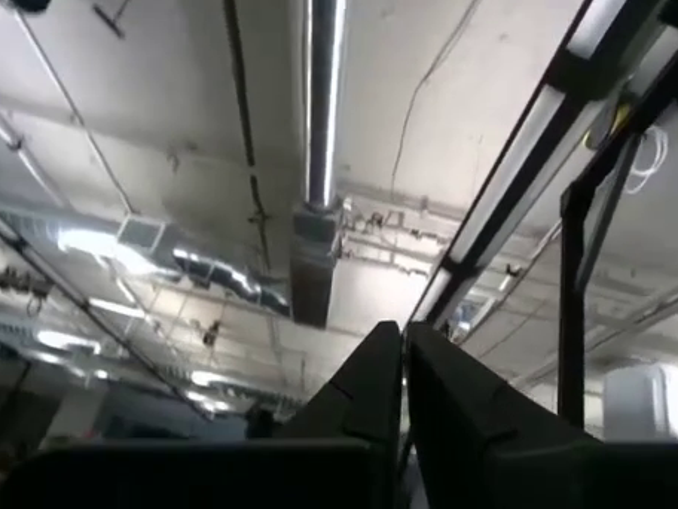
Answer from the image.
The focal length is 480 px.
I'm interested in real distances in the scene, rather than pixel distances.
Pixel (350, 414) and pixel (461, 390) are 1.8 cm apart.
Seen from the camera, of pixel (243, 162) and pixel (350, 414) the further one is pixel (243, 162).
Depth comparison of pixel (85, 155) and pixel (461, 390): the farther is pixel (85, 155).
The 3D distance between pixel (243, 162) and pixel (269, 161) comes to 8.7 cm.
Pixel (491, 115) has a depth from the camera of 99.1 cm.
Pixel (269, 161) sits 136.7 cm from the camera.
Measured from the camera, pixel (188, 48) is 109.5 cm away.
